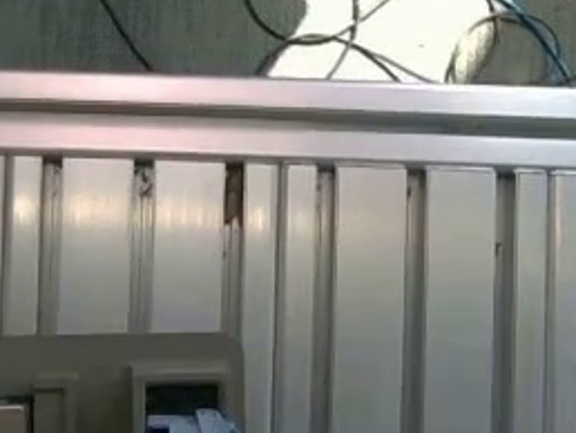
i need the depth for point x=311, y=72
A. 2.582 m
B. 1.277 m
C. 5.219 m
B

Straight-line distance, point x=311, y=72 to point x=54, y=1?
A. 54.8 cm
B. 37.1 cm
B

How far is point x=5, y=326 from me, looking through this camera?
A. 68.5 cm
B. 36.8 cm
B

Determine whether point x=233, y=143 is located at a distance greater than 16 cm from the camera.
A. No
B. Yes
B

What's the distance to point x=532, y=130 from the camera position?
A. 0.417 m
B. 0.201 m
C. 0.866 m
A

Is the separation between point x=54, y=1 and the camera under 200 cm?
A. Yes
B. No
A

